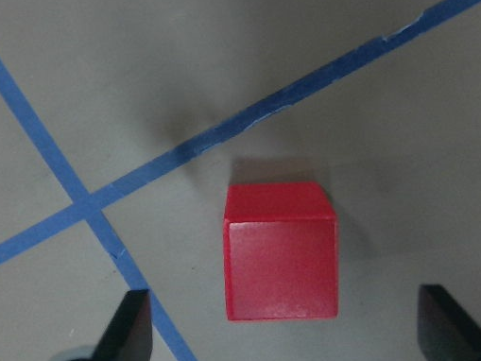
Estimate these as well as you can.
In reality, the red block is 0.048 m wide.
The camera sees the red block at a depth of 0.185 m.
